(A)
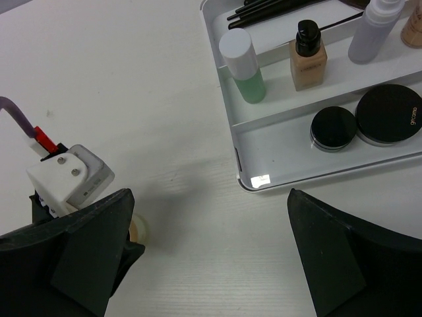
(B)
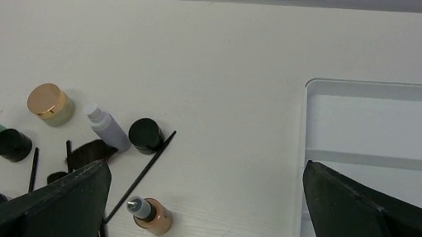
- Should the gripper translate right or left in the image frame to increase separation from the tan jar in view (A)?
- Right
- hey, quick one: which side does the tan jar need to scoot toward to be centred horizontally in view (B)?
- Right
